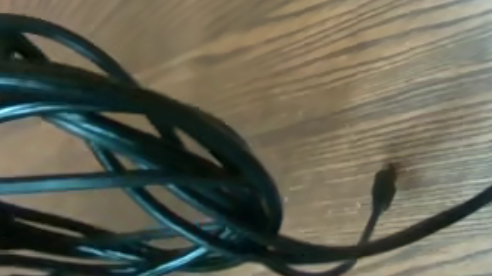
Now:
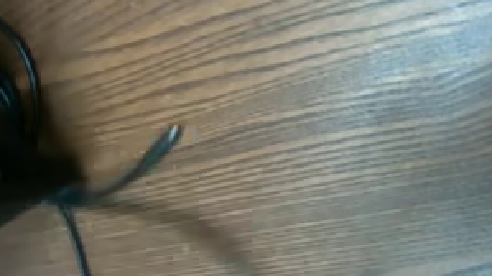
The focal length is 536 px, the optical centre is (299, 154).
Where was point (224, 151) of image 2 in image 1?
[398, 109]
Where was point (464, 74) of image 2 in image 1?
out of view
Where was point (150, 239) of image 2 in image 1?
[323, 193]
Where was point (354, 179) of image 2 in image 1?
out of view
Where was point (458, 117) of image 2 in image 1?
out of view
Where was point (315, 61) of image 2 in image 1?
out of view
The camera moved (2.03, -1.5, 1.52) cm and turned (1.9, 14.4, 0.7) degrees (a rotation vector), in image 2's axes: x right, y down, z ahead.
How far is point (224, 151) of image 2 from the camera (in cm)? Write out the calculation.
Match in image 1: (398, 109)
Lens distortion: small
Corrected for the turn = (398, 109) rotated by (-1.9, -14.4, -0.7) degrees = (262, 127)
Parallax in x = 262 - 224 = 38 px
Pixels from centre = 262 - 299 = -37 px
Depth = (focal length * move right - pixels from centre * move ahead) / parallax = (536 * 2.03 - (-37) * 1.52) / 38 = (1088.08 - (-56.24)) / 38 = 1144.32 / 38 = 30.1 cm
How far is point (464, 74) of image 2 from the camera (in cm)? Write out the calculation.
Match in image 1: out of view, so can't triangulate
Depth by eye ≈ 25.0 cm
